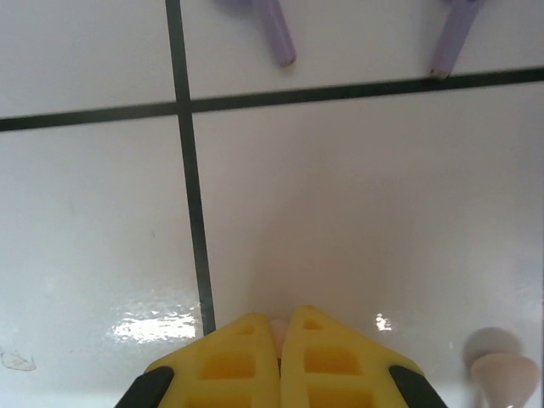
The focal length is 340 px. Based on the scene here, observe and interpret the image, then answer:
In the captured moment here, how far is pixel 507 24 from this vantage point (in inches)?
3.39

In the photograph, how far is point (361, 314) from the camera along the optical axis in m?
0.099

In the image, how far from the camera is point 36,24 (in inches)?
3.58

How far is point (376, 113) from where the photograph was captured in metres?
0.091

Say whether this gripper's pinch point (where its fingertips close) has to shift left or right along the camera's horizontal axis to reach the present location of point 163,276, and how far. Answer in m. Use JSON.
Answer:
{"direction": "left", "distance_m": 0.034}

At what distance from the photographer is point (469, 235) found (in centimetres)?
9.4

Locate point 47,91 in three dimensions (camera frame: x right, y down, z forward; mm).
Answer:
(-63, -33, 93)

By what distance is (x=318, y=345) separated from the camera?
0.232ft

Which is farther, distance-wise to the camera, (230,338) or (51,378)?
(51,378)

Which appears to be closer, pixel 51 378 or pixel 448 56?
pixel 448 56

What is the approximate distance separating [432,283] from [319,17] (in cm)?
8.0

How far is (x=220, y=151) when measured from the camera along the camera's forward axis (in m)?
0.094

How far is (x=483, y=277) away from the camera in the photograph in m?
0.095

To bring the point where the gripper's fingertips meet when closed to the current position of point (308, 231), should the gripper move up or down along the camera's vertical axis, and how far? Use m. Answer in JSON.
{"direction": "up", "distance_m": 0.028}

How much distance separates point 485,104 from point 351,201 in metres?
0.044

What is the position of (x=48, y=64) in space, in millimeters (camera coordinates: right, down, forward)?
(-62, -40, 92)

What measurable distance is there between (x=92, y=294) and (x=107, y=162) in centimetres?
4.0

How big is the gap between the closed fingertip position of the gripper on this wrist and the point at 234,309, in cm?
1.5

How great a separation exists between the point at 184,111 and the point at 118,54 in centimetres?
2.3

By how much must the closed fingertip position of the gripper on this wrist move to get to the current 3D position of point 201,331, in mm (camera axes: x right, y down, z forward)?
(-24, 3, 8)

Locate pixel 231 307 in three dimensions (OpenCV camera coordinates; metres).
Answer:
(-0.012, 0.030, 0.100)

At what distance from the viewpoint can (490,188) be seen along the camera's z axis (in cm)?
9.2

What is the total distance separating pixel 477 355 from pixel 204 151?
0.100 meters

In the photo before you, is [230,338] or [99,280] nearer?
[230,338]

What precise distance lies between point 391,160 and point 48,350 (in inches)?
4.69
